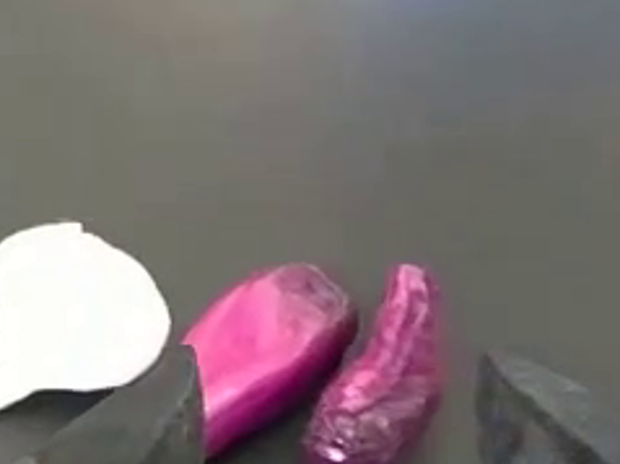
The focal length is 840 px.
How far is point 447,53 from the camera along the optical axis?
0.26m

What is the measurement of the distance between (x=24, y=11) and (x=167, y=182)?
85 millimetres

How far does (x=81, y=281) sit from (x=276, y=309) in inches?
1.85

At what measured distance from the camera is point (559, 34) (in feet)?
0.90

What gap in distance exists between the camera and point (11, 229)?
0.19 m

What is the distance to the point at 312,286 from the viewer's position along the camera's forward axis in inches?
6.42

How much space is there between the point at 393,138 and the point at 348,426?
0.15 metres

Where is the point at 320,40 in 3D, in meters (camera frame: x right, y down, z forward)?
(0.003, -0.058, 0.257)

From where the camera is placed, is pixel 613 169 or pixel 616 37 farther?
pixel 616 37

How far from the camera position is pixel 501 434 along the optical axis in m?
0.10

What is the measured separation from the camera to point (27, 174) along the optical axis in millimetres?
205

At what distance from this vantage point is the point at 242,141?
22.3cm

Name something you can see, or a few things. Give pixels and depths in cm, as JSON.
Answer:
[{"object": "whitish bulb", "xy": [66, 317], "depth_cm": 17.0}]

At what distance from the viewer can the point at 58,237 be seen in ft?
0.61

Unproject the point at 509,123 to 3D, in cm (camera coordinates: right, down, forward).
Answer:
(5.6, -3.1, 24.1)

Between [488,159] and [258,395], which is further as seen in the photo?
[488,159]

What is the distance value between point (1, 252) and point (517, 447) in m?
0.13

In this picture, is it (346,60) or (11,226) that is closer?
(11,226)
